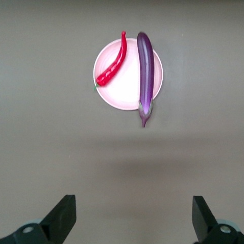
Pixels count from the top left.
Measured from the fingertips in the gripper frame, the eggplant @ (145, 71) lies 3 millimetres to the right, 170 millimetres up and 375 millimetres forward.
